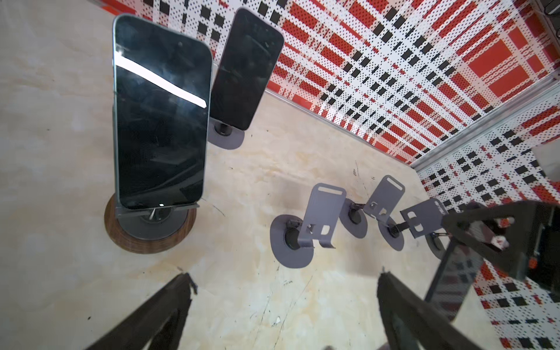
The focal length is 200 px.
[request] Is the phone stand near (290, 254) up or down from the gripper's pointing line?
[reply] down
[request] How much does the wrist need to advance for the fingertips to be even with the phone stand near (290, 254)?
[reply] 16.4 centimetres
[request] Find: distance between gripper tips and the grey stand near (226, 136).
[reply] 31.8 centimetres
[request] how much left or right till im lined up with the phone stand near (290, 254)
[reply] right by 1.3 centimetres
